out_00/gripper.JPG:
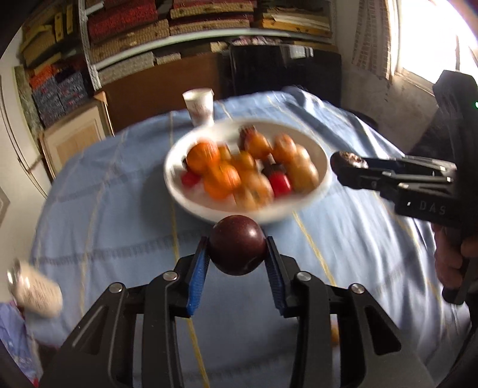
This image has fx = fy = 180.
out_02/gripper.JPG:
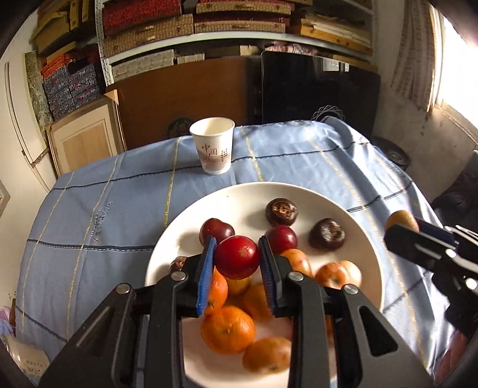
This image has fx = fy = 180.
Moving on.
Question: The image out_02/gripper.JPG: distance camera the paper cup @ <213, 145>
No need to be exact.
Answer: 274mm.

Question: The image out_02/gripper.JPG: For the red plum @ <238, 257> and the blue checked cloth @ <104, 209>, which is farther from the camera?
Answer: The blue checked cloth.

